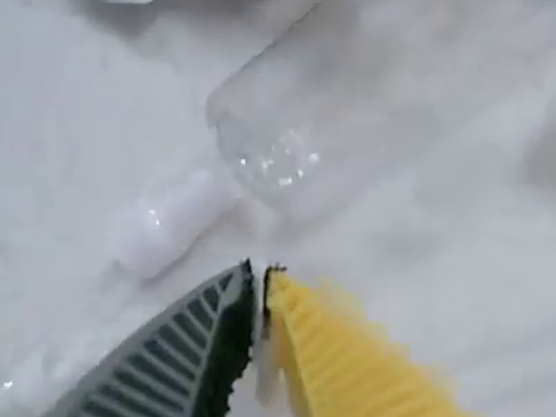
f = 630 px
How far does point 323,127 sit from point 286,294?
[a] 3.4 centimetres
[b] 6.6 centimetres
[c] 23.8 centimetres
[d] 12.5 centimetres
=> b
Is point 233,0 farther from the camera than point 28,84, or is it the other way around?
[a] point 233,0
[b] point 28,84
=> b
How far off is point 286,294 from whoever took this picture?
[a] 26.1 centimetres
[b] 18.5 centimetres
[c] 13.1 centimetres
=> c
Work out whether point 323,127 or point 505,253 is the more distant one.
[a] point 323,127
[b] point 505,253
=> a
